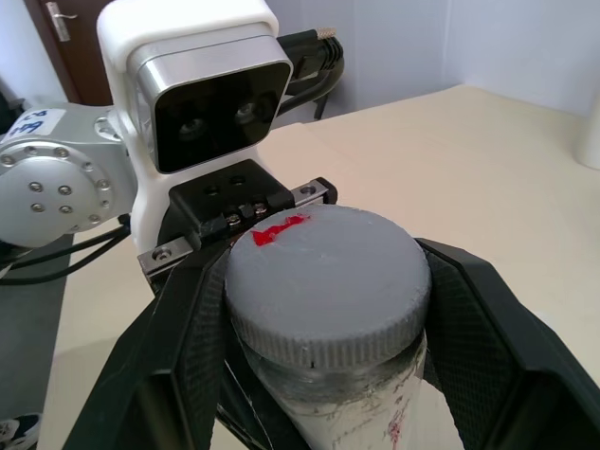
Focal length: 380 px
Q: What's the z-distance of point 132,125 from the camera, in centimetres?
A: 11.4
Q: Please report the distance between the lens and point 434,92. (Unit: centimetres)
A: 90.7
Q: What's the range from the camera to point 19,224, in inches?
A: 6.8
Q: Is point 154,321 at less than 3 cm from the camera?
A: No.
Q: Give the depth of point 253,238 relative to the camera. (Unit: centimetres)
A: 9.6
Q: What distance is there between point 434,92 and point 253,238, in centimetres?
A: 93.8
